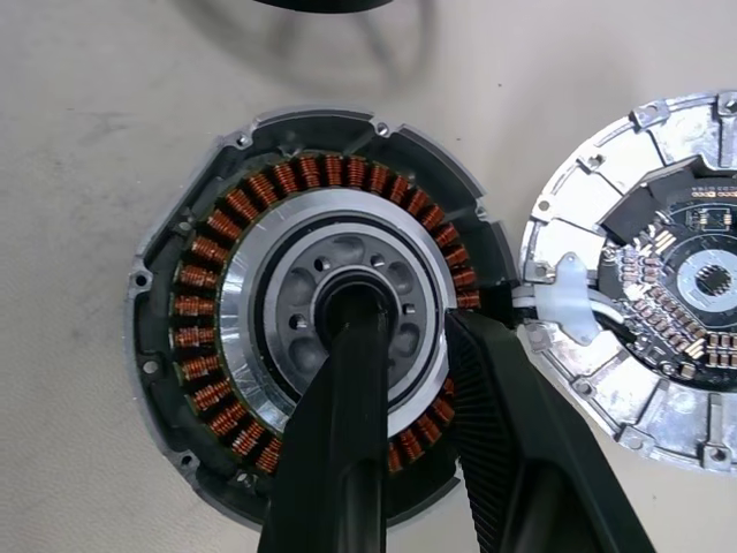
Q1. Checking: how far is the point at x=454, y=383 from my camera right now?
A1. 3.5 inches.

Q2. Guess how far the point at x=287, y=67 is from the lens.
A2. 5.1 inches.

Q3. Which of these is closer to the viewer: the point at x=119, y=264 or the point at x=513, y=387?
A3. The point at x=513, y=387.

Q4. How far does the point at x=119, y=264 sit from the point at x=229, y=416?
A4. 1.8 inches.

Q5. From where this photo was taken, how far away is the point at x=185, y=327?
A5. 3.6 inches.

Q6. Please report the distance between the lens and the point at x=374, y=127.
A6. 4.1 inches.

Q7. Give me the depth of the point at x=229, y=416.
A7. 3.7 inches.

